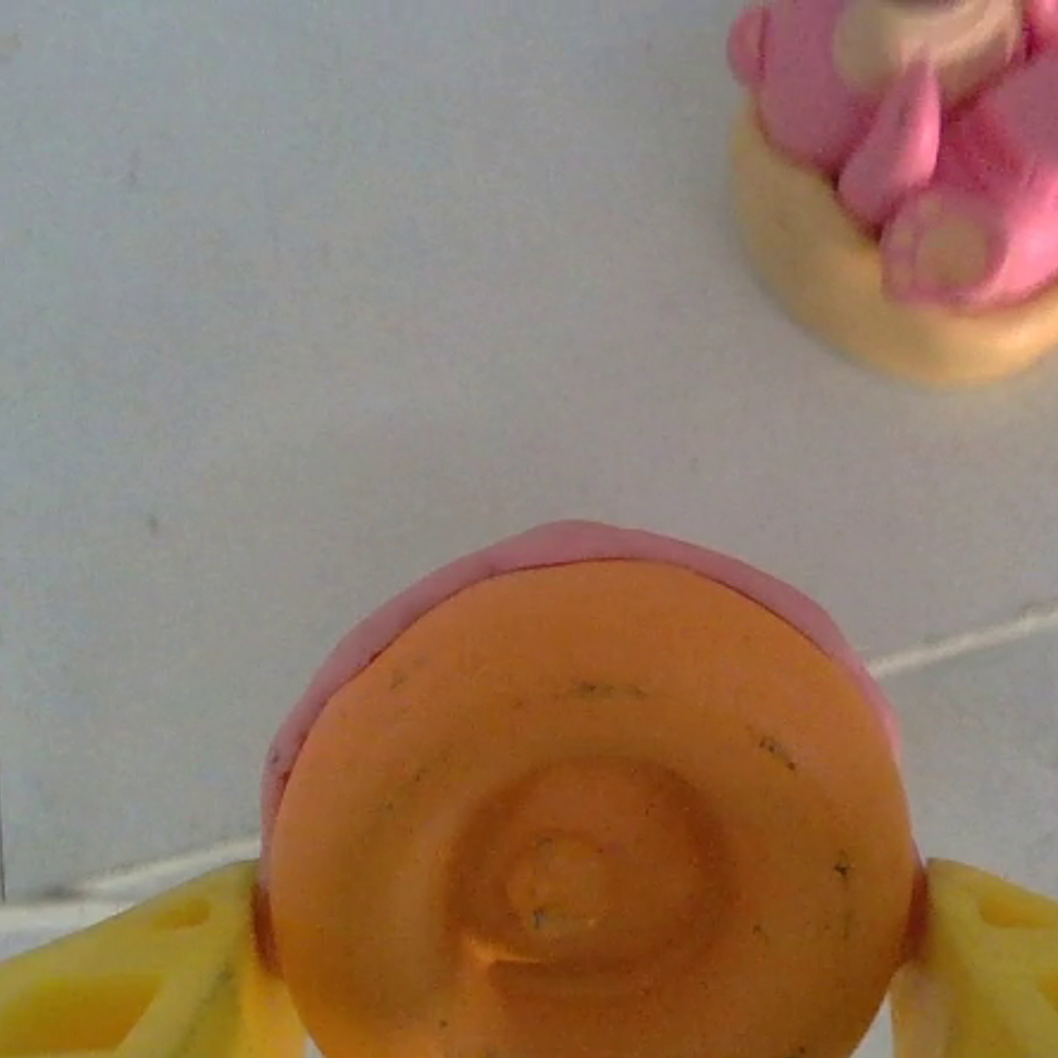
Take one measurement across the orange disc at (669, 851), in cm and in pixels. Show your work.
Real span ≈ 5.4 cm
Opposite edges: (272, 851), (913, 851)
Apparent span = 913 - 272 = 641 px
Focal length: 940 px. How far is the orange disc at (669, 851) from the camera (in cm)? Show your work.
Depth = focal length × real span / apparent span = 940 × 5.4 / 641 = 7.9 cm
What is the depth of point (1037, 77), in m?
0.113
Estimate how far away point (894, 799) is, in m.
0.081
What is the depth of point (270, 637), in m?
0.132
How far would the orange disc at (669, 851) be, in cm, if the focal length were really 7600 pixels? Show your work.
Depth = focal length × real span / apparent span = 7600 × 5.4 / 641 = 64.0 cm
